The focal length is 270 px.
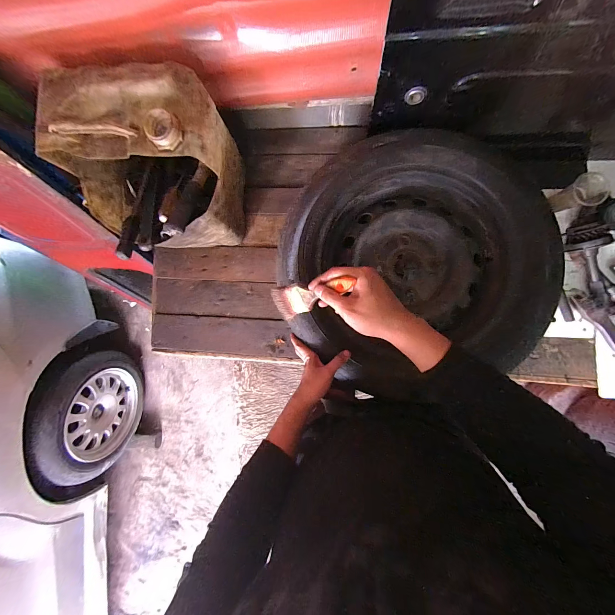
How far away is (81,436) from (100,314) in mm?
560

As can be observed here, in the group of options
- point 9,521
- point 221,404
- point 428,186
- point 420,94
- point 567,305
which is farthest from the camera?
point 221,404

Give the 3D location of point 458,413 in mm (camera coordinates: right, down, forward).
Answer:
(273, 192, 490)

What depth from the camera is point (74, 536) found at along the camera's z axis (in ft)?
3.695

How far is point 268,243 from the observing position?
0.733 m

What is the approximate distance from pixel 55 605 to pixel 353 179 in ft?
6.022

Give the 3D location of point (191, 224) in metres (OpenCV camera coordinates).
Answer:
(-0.235, -0.167, 0.547)

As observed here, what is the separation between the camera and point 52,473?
3.405 ft

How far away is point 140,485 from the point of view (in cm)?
148.3

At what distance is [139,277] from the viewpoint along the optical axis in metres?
1.115

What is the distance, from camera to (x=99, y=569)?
1.254 metres

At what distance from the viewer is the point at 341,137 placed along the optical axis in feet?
2.406

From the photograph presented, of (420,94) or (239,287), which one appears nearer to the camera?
(420,94)

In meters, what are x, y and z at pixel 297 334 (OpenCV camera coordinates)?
(-0.021, 0.055, 0.552)

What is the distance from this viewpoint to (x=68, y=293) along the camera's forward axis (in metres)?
1.138

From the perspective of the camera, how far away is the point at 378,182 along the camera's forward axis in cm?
55.0

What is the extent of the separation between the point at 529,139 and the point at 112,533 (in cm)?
228.4

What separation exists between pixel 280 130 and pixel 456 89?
0.429m

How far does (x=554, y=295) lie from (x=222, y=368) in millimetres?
1364

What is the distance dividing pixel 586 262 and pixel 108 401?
182.3 centimetres

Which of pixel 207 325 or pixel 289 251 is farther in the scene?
pixel 207 325

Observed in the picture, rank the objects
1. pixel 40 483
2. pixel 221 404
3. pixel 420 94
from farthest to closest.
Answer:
pixel 221 404 → pixel 40 483 → pixel 420 94
